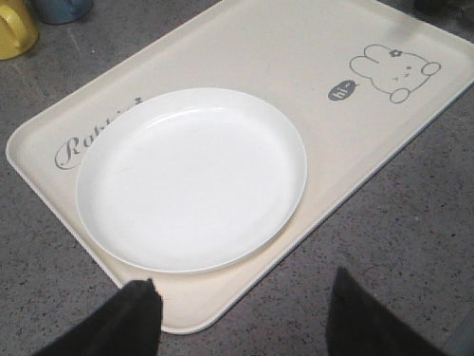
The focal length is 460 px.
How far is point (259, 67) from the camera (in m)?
0.459
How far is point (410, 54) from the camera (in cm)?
44.7
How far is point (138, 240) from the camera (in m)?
0.352
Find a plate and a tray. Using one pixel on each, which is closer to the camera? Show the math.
Plate: pixel (191, 180), depth ≈ 38.1 cm
Tray: pixel (358, 73), depth ≈ 44.0 cm
Compare the depths: 38.1 < 44.0
Closer: plate
